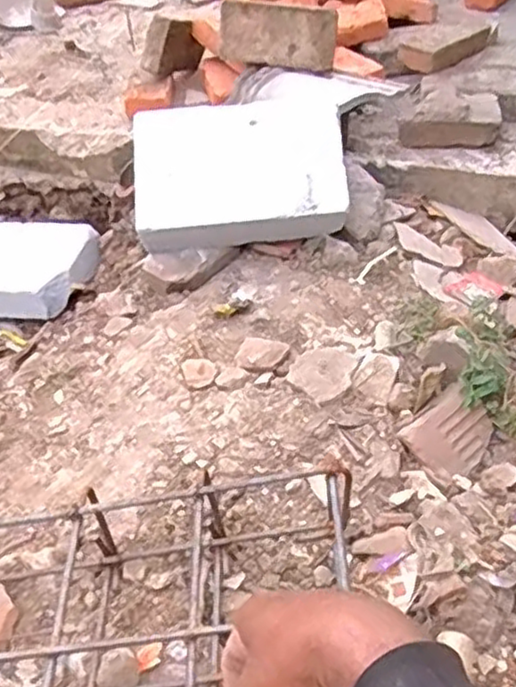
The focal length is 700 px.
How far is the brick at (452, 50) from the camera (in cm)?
136.2
